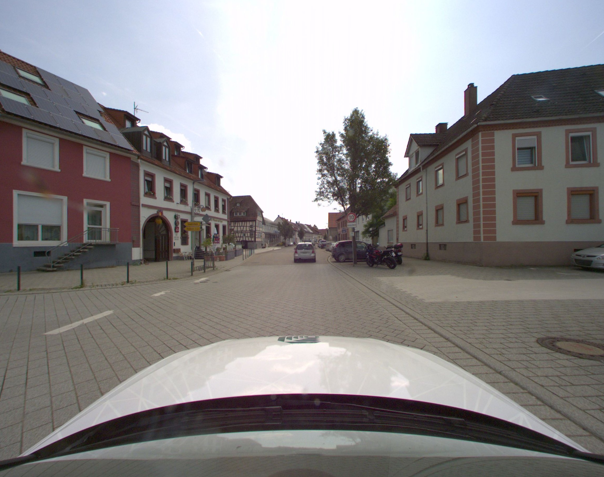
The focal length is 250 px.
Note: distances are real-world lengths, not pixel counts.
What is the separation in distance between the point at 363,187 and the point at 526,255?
8644 mm

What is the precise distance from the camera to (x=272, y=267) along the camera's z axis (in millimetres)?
16526

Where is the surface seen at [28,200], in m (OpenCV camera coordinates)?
(-14.45, -1.96, 12.99)

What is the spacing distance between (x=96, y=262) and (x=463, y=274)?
1935cm

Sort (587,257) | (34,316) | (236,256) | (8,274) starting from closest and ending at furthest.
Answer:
(34,316) → (587,257) → (8,274) → (236,256)

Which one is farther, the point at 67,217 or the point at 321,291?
the point at 67,217

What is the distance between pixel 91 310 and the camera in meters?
5.70

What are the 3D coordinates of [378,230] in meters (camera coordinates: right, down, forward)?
(9.85, -1.00, 32.97)

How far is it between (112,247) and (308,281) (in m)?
13.3

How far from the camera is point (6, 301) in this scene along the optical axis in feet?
22.2

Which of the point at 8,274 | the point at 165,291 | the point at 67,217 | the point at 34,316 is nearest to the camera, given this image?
the point at 34,316

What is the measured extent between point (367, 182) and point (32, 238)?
18.7 metres

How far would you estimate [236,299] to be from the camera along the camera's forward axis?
6857 mm

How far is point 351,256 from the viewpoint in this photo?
19.3m

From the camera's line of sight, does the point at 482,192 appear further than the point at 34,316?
Yes

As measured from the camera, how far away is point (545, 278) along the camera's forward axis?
947cm

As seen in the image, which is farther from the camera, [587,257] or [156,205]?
[156,205]

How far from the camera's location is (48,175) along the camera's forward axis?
1358 centimetres

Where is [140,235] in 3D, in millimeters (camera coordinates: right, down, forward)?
(-11868, -239, 18250)

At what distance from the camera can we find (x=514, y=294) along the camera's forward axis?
6.86 m

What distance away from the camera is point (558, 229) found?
12.6m

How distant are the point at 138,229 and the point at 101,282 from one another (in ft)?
30.1

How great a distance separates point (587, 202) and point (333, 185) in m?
12.4
